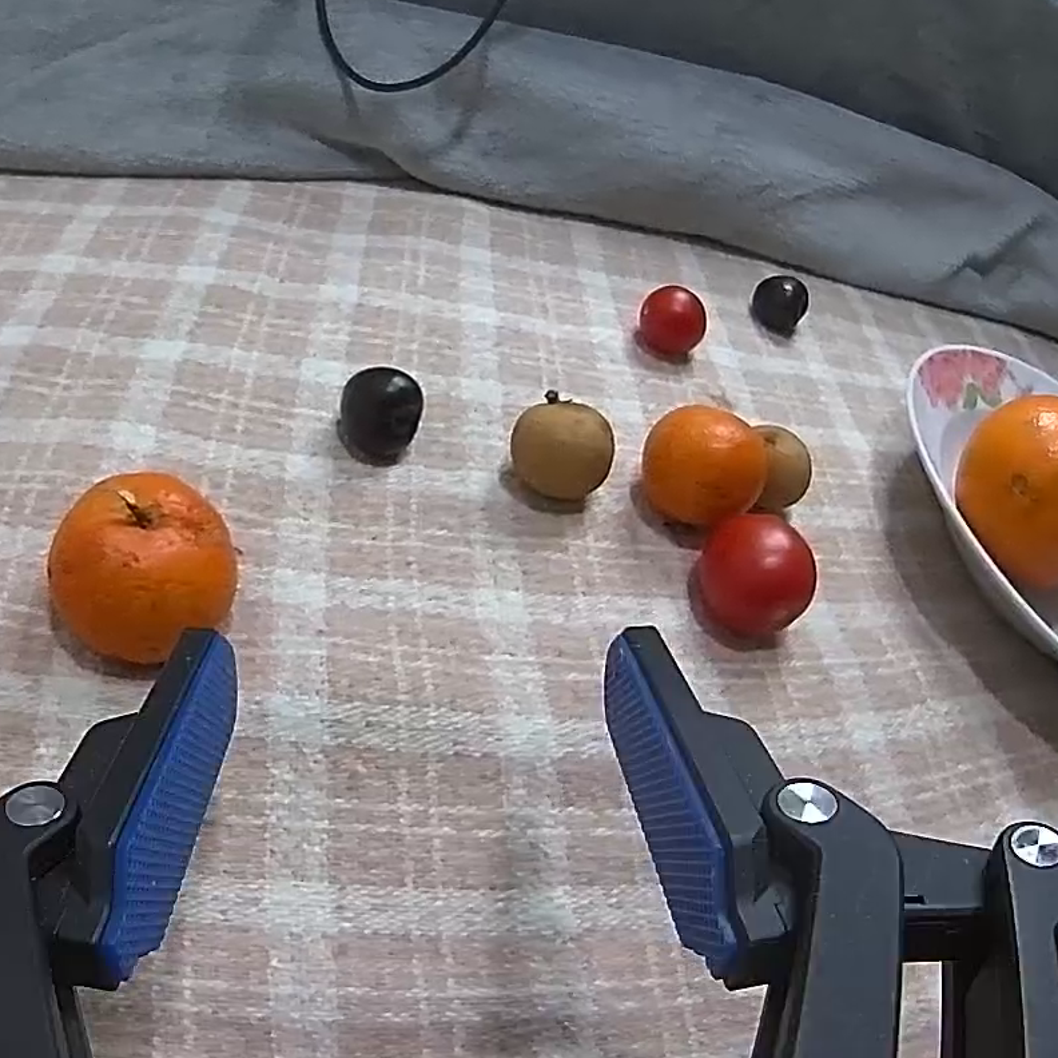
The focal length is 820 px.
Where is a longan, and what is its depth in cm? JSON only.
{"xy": [563, 450], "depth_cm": 21.4}
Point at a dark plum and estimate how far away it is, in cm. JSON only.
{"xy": [382, 414], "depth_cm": 21.9}
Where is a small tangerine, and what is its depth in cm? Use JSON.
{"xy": [703, 465], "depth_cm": 21.4}
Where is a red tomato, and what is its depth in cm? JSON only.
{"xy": [754, 569], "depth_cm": 19.3}
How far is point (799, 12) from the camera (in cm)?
33.3
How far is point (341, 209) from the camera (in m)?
0.316
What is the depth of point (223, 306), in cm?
25.9
